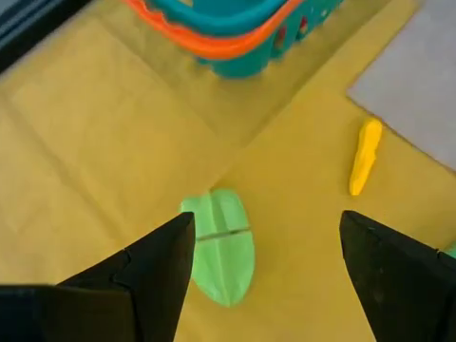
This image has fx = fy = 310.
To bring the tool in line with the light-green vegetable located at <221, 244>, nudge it left.
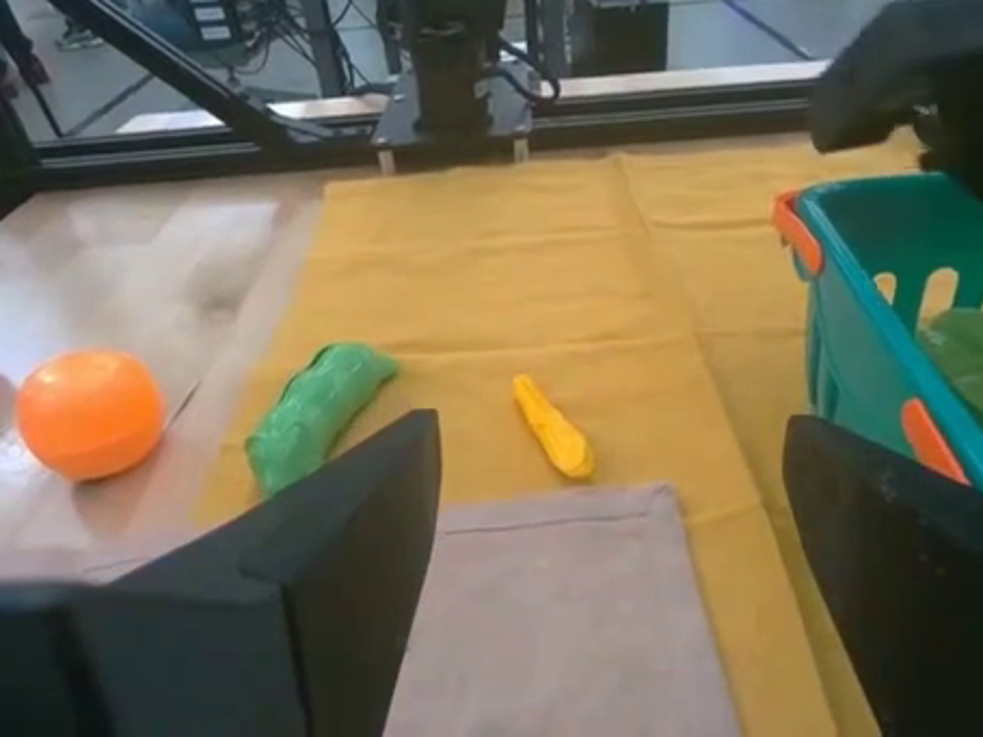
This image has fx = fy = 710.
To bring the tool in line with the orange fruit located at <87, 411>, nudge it left.
